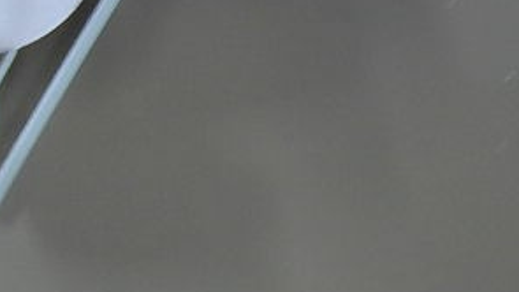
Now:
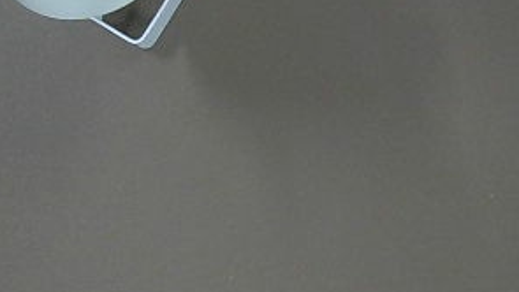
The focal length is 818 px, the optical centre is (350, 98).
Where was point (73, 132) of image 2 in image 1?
out of view
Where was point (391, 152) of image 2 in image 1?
out of view
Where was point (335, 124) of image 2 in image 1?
[173, 285]
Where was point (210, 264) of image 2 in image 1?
out of view
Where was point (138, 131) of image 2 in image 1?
out of view
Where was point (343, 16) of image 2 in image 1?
[178, 178]
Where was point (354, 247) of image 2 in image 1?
out of view
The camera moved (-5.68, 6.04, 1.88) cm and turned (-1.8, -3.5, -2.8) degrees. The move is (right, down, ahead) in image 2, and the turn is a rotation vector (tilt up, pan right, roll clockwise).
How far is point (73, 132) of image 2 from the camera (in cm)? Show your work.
Match in image 1: out of view, so can't triangulate
Depth by eye: about 38.3 cm
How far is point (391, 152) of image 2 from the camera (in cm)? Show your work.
Match in image 1: out of view, so can't triangulate
Depth by eye: about 36.9 cm
